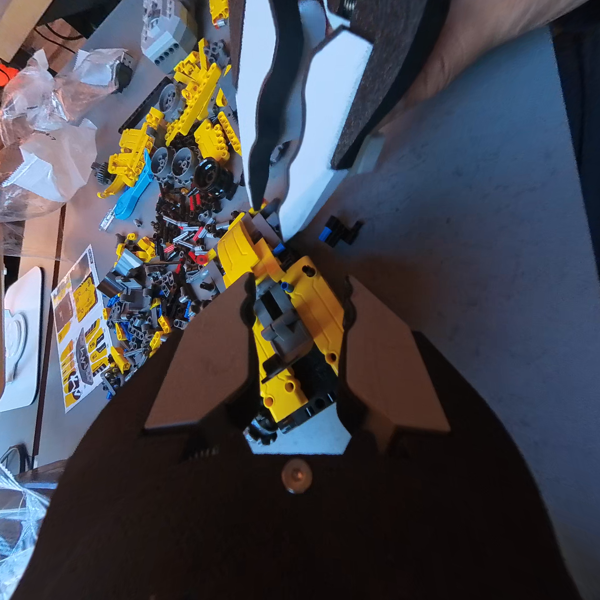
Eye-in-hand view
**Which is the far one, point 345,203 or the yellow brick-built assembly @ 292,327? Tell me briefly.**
Point 345,203.

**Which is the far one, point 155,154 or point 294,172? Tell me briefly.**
Point 155,154.

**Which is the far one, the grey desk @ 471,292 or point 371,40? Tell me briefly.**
The grey desk @ 471,292.

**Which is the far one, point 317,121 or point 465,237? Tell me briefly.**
Point 465,237.

